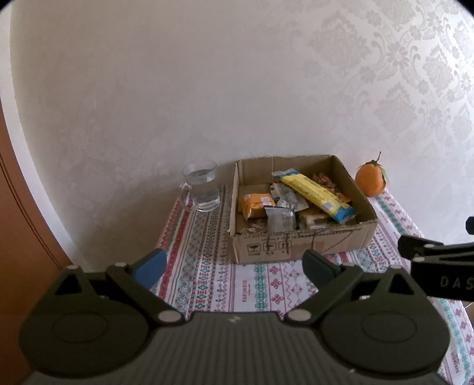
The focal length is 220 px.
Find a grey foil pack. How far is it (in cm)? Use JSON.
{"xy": [278, 218], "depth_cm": 37.8}
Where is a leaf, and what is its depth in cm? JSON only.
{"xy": [385, 174], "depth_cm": 44.3}
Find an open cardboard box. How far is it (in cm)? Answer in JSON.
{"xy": [299, 243], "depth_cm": 33.0}
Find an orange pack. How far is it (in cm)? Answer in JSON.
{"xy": [256, 204], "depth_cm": 42.5}
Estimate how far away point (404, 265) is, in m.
0.296
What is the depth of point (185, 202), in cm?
55.1
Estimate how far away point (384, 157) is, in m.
0.508
